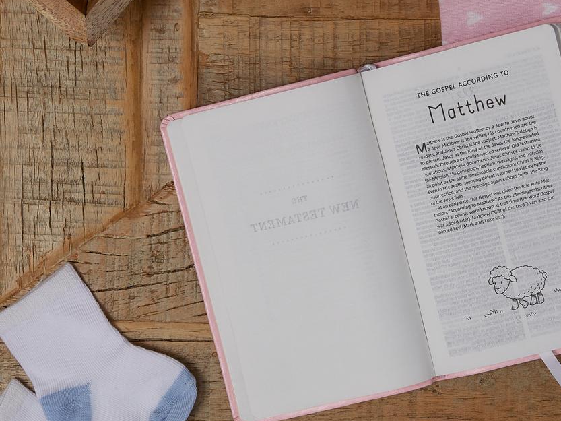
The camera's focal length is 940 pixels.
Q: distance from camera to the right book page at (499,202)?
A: 48.6 cm
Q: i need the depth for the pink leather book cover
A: 49.3 cm
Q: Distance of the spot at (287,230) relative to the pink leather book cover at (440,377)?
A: 11.1 cm
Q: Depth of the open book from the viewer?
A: 48.7 cm
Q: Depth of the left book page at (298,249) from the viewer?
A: 48.9 cm
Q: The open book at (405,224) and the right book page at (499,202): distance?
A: 5.0 cm
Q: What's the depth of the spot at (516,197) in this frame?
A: 48.6 cm
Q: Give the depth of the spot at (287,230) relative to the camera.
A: 48.8 cm
